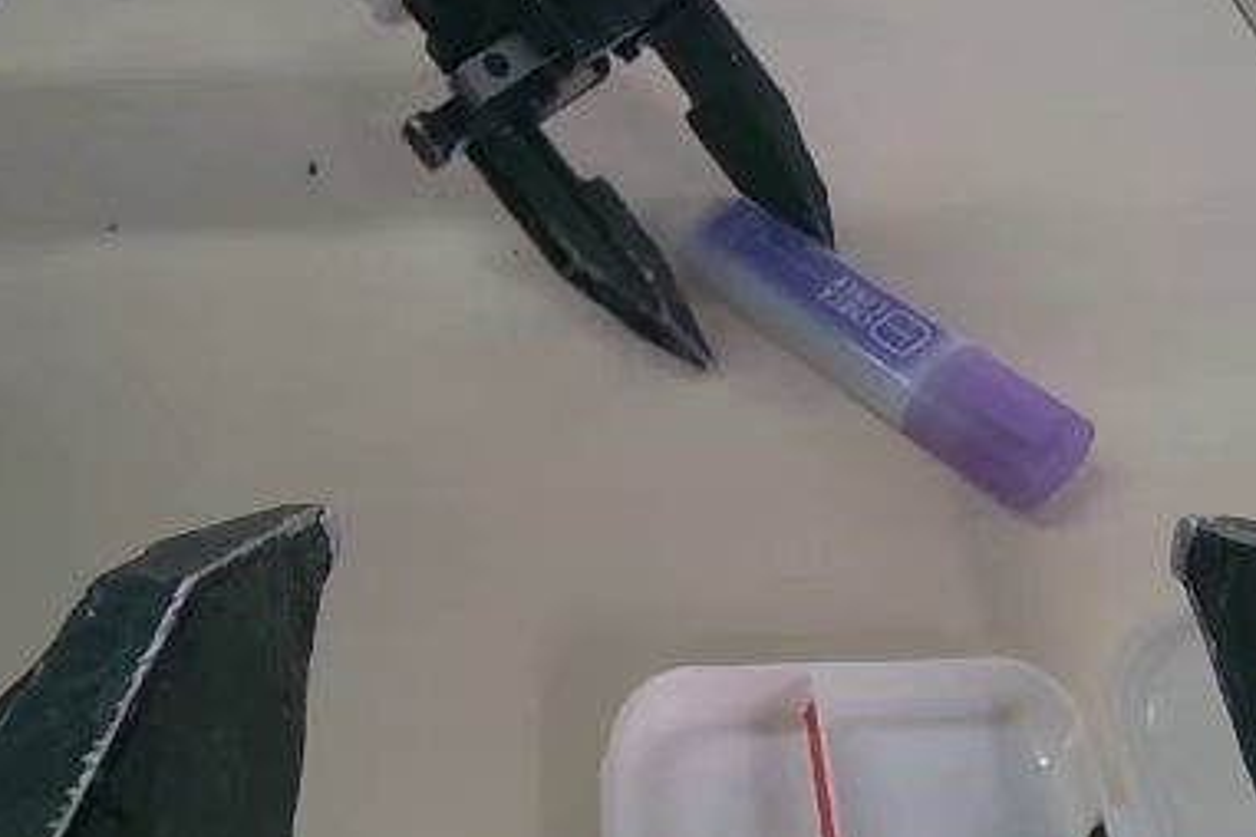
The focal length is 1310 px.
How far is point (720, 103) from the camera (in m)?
0.322
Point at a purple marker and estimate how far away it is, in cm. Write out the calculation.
Location: (951, 393)
Edges: (701, 227), (1066, 476)
Span in the image = sqrt((1066 - 701)^2 + (476 - 227)^2) = 442 px
Actual span ≈ 10.5 cm
Depth = focal length * actual span / span in the image = 1310 * 10.5 / 442 = 31.1 cm
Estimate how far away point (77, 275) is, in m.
0.316
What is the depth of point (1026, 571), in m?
0.274
